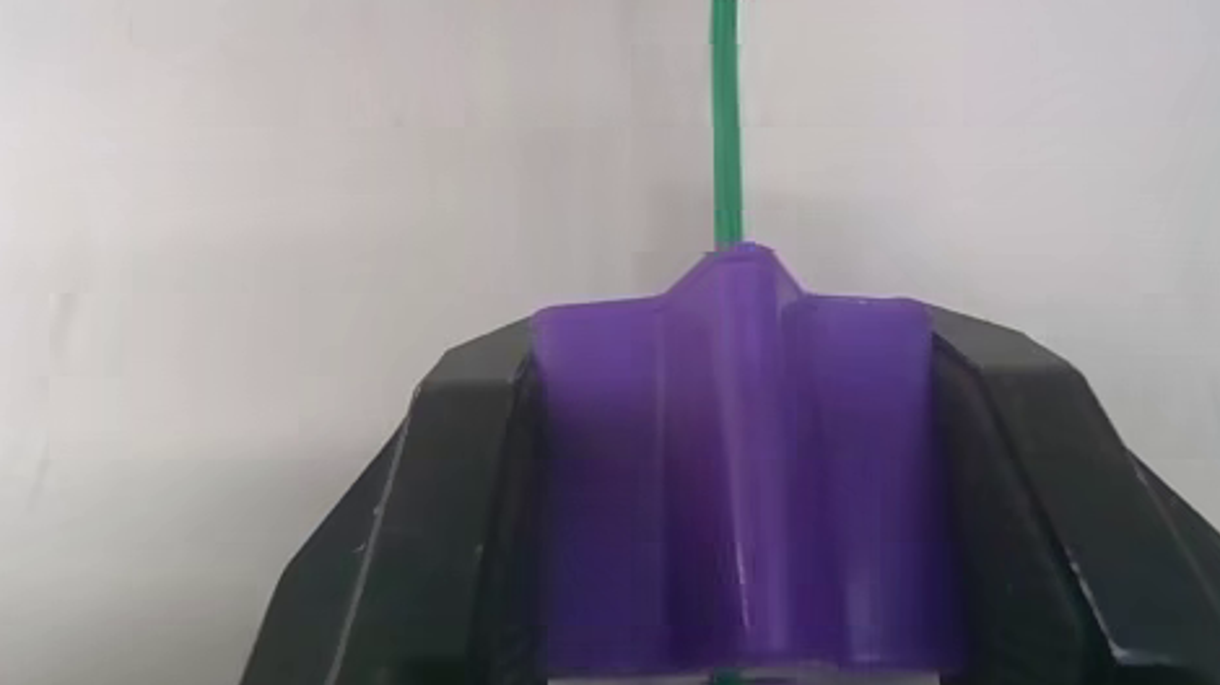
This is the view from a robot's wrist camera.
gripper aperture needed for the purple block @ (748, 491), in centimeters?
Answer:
Looks like 2.9 centimeters.
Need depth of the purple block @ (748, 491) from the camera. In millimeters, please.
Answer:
71 millimeters, roughly.
